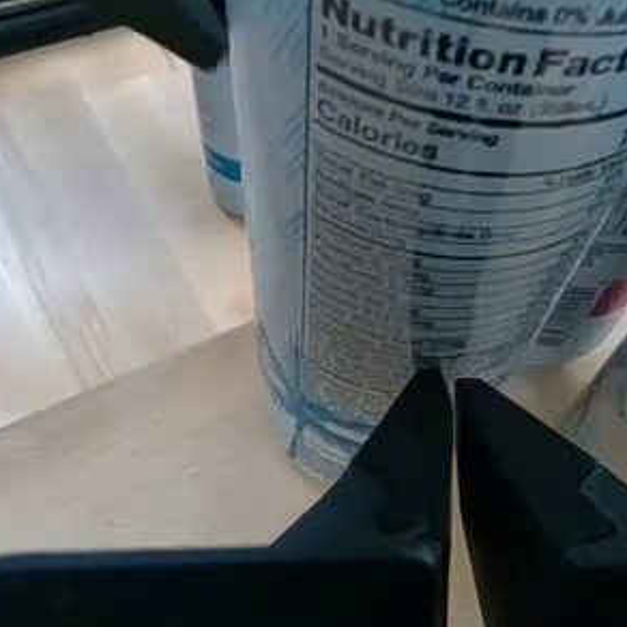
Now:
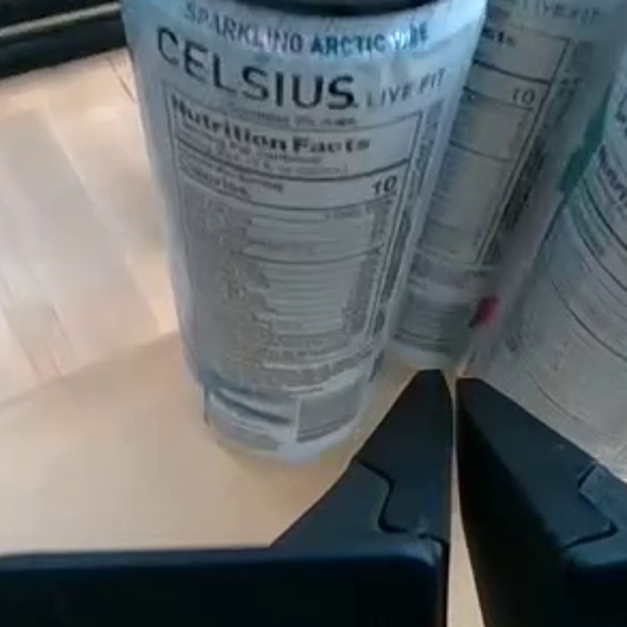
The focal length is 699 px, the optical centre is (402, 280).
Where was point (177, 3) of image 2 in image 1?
out of view
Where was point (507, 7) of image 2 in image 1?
out of view
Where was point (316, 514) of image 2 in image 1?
on the gripper
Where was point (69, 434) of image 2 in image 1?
[116, 452]
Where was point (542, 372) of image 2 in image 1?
out of view
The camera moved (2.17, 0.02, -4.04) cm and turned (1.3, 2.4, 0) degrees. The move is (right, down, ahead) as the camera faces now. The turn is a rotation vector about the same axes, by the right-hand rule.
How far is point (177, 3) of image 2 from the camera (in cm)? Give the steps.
Match in image 1: out of view, so can't triangulate
Depth by eye: about 8.9 cm
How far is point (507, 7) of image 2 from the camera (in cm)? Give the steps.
Match in image 1: out of view, so can't triangulate
Depth by eye: about 12.5 cm
